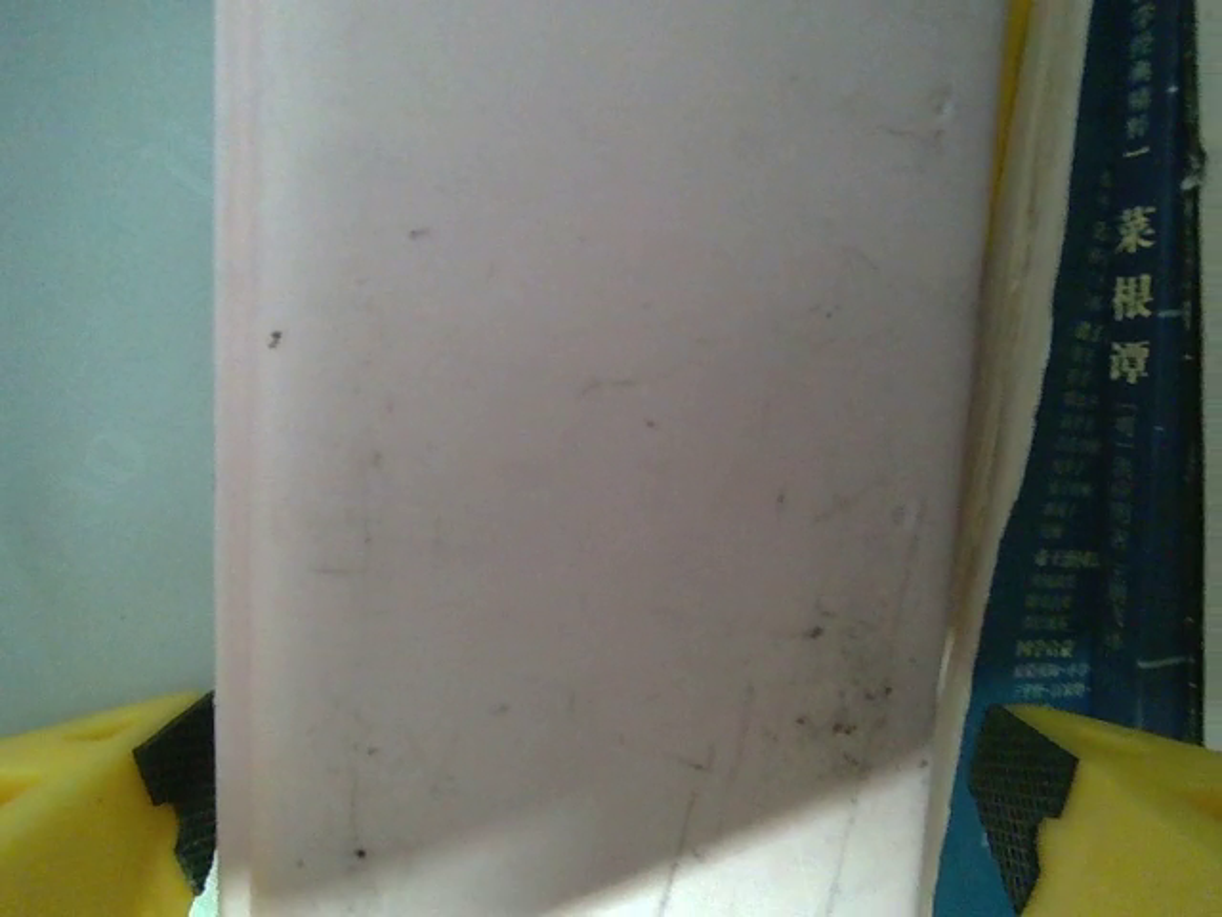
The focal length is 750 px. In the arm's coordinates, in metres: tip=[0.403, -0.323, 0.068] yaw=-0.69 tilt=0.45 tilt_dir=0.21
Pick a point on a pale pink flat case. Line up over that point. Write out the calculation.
Pale pink flat case: pixel (611, 381)
Going straight down, the gripper lands at: (604, 739)
Error right in the image: about -0.003 m
Error up in the image: about 0.044 m
Image right, in the arm's axes = (cos(yaw), sin(yaw)) = (cos(-0.69), sin(-0.69)) = (0.771, -0.637)
Image up, in the arm's axes = (-sin(yaw), cos(yaw)) = (0.637, 0.771)
Move = error right * image right + error up * image up = -0.003 * (0.771, -0.637) + 0.044 * (0.637, 0.771) = (0.026, 0.036) m
Goal = tip + move = (0.403, -0.323) + (0.026, 0.036) = (0.429, -0.287) m
Distance to move = sqrt(0.026^2 + 0.036^2) = 0.044 m
Lined up before the move (within 0.02 m)? 0.044 >= 0.02, so no
